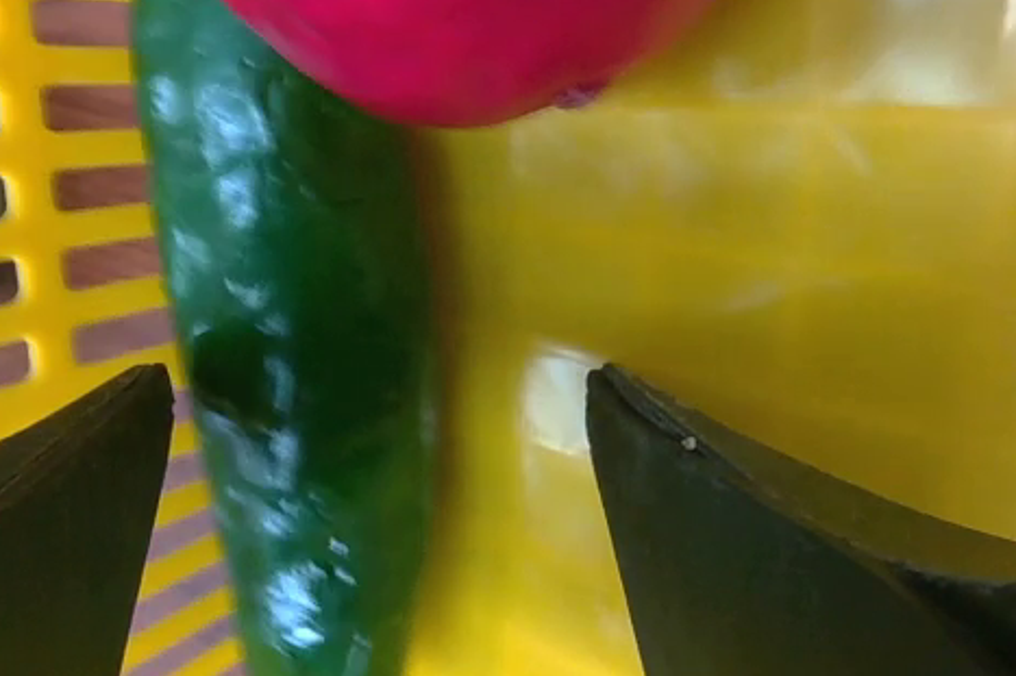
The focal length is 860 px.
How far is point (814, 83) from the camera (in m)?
0.117
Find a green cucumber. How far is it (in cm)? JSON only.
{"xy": [283, 192], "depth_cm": 13.2}
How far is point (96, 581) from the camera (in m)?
0.110
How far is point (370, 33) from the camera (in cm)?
8.5
